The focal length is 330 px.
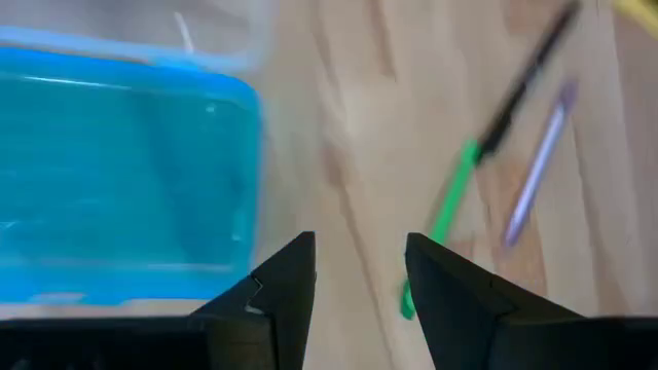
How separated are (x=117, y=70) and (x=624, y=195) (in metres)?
0.39

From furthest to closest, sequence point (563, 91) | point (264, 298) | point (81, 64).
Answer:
1. point (563, 91)
2. point (81, 64)
3. point (264, 298)

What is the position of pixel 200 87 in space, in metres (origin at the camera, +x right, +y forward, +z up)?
(-0.085, 0.215, 0.065)

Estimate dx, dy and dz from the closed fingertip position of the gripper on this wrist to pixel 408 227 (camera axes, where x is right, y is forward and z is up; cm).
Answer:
(4.7, 13.7, -1.0)

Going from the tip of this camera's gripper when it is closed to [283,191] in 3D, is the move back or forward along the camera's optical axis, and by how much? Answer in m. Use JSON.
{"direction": "forward", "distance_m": 0.122}

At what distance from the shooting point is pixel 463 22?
23.6 centimetres

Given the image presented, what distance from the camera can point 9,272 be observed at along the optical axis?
21.1 cm

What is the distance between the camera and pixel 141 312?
225 millimetres

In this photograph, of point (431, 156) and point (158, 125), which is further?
point (431, 156)

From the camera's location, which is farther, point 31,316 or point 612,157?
point 612,157

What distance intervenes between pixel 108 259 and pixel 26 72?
4.91 inches

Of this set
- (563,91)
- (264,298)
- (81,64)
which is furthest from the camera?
(563,91)

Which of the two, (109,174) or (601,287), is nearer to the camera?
(109,174)

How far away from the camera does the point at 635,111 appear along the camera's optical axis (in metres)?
0.26

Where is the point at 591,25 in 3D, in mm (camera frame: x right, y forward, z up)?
(197, 249, 124)

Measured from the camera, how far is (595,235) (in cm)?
26.8

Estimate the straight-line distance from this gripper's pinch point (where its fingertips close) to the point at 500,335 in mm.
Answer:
57

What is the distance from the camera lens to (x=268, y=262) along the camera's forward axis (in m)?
0.08

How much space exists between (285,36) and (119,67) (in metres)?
0.11

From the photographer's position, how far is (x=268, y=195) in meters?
0.23

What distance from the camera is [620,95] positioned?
0.26m

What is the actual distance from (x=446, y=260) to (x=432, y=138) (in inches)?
6.86

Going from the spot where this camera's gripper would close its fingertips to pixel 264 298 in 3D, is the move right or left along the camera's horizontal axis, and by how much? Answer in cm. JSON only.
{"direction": "left", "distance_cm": 2.3}

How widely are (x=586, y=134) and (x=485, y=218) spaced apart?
0.10m

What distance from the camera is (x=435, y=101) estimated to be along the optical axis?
0.784ft

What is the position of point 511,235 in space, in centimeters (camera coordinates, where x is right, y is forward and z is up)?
(14.0, 25.8, -3.7)

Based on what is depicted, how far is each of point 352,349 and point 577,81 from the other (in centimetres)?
26.7
